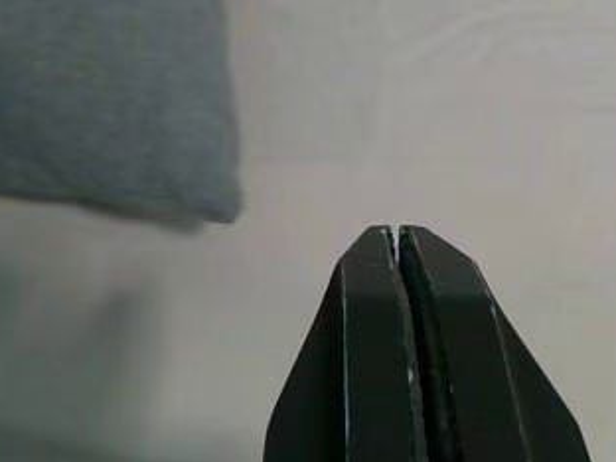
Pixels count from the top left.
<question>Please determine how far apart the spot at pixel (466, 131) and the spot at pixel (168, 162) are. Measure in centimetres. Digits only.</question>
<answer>11.8</answer>
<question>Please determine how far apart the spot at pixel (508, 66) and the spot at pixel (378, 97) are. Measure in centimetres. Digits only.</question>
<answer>5.8</answer>
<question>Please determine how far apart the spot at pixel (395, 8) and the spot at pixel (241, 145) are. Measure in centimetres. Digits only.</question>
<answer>9.6</answer>
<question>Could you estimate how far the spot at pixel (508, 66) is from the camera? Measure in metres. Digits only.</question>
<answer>0.329</answer>
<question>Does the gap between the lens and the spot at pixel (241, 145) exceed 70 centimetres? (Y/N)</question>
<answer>N.</answer>
